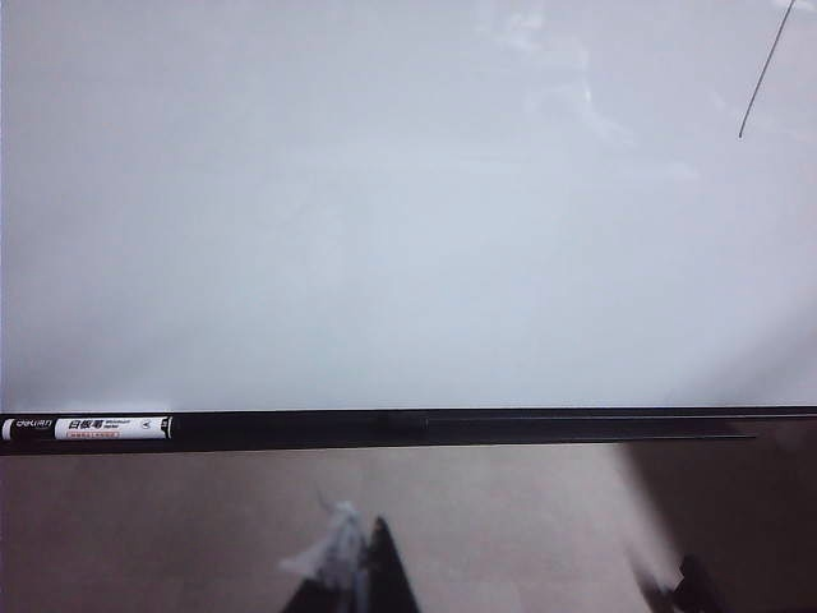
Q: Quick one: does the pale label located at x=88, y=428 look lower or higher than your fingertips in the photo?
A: Higher.
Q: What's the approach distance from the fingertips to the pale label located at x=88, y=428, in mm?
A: 246 millimeters.
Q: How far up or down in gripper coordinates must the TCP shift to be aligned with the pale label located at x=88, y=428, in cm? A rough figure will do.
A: 19 centimeters down.
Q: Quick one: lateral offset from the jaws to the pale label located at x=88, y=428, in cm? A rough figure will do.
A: 22 centimeters to the left.
